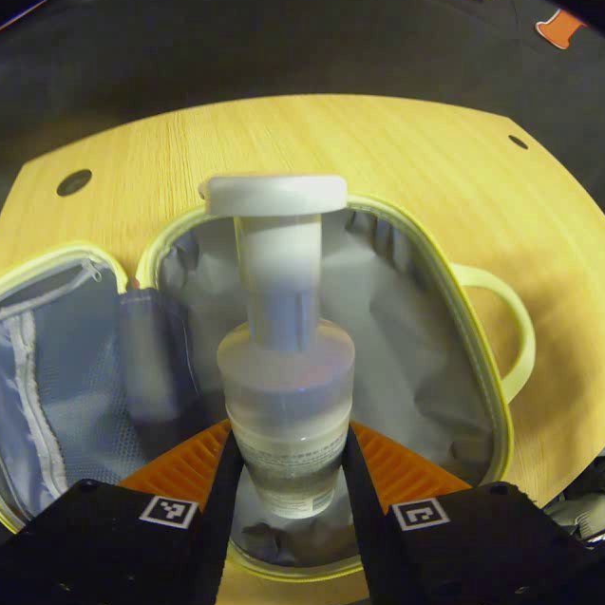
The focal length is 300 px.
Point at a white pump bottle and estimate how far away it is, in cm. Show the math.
Location: (288, 352)
Opposite edges: (218, 349), (351, 342)
Size in pixels = √((351 − 218)² + (349 − 342)²) = 133 px
True size ≈ 4.5 cm
Depth = focal length × true size / size in pixels = 300 × 4.5 / 133 = 10.2 cm
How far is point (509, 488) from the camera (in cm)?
6.0
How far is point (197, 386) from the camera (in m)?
0.21
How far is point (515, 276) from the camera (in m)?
0.30
